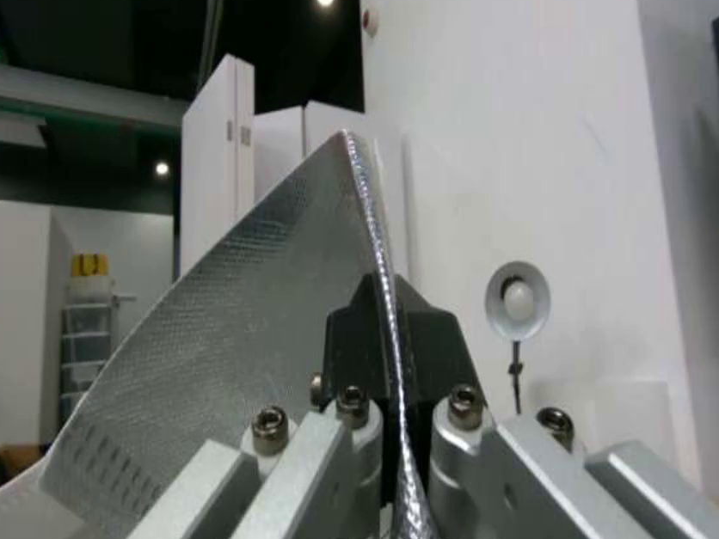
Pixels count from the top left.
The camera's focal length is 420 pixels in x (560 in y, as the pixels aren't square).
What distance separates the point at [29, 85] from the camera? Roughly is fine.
3102 millimetres.
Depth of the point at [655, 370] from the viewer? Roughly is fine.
818 millimetres.
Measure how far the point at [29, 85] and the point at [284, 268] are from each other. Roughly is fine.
3975 millimetres.
